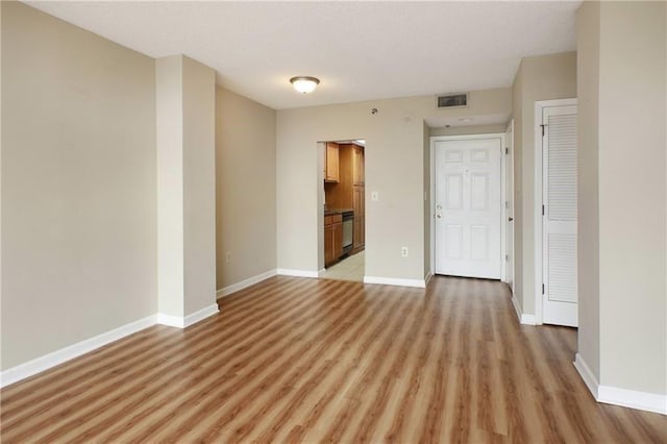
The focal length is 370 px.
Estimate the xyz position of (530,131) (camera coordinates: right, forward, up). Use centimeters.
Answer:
(182, 342, 83)

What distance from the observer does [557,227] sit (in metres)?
3.38

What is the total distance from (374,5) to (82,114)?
2345mm

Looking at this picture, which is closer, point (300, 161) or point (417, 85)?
point (417, 85)

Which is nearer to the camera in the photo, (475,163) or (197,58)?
(197,58)

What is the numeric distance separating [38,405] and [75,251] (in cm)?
111

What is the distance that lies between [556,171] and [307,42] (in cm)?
248

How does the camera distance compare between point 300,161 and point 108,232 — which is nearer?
point 108,232

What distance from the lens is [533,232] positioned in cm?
346

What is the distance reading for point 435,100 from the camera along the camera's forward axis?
15.7 ft

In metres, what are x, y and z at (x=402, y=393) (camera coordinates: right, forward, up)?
(0.43, 2.31, -1.07)

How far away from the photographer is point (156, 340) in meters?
3.17

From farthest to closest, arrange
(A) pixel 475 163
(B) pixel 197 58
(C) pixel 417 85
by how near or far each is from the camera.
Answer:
(A) pixel 475 163 > (C) pixel 417 85 > (B) pixel 197 58

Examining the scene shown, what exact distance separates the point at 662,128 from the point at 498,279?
356 centimetres

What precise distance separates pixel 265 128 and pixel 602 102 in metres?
4.15

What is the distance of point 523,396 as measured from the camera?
2.27 m

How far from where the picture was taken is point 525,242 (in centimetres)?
349

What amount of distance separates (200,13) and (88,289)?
228 cm

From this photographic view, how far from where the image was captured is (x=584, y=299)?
8.15 feet

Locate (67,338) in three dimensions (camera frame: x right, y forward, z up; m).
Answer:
(-2.01, 2.79, -0.88)

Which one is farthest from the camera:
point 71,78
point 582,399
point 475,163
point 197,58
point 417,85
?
point 475,163

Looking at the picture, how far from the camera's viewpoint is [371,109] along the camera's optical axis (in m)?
5.12

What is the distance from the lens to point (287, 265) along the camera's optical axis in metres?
5.72
